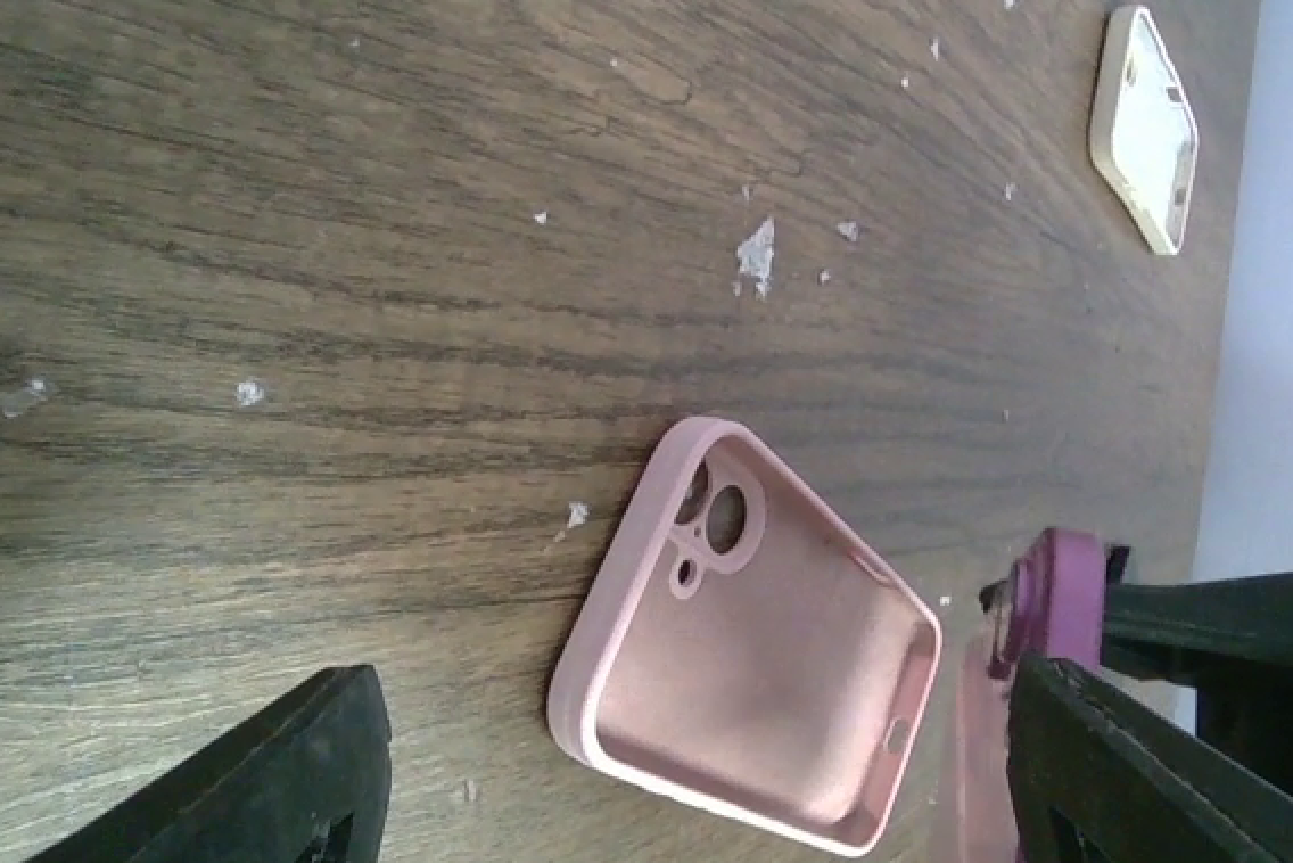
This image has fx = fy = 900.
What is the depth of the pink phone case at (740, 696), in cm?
22.5
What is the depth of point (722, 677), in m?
0.22
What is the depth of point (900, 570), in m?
0.29
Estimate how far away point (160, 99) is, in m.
0.11
